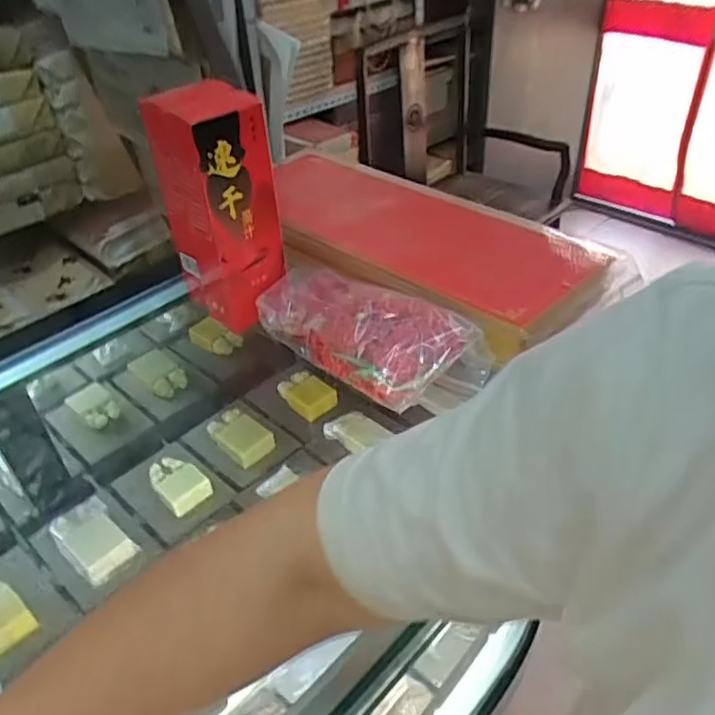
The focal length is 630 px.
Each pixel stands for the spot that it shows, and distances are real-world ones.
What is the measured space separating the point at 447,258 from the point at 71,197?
2.747 feet

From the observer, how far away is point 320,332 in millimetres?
573

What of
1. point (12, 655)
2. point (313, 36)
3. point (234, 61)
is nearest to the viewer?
point (12, 655)

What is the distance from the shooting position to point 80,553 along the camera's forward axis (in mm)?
694

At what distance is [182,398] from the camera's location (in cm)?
91.8

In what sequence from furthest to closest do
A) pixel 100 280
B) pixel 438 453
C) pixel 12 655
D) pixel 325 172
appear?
pixel 100 280, pixel 325 172, pixel 12 655, pixel 438 453

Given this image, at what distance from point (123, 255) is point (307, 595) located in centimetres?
113.2

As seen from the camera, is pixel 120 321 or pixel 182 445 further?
pixel 182 445

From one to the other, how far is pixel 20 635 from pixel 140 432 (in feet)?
1.011

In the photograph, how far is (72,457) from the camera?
2.818 ft

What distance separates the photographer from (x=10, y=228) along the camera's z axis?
3.709 feet

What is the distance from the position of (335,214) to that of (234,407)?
0.978 ft

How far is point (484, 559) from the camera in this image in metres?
0.226

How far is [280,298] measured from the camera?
2.019ft

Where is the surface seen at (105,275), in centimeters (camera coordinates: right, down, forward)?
(-50.7, -16.6, 126.0)

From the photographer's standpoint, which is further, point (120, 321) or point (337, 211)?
point (337, 211)

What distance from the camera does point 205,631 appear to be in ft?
0.910

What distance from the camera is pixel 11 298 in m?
1.182

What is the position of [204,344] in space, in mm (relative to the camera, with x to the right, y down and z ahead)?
(-243, -20, 993)

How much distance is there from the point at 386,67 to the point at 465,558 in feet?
5.978

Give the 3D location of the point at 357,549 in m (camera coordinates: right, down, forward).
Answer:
(0.000, 0.081, 0.264)

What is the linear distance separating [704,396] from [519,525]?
0.073m

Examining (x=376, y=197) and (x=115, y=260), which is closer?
(x=376, y=197)
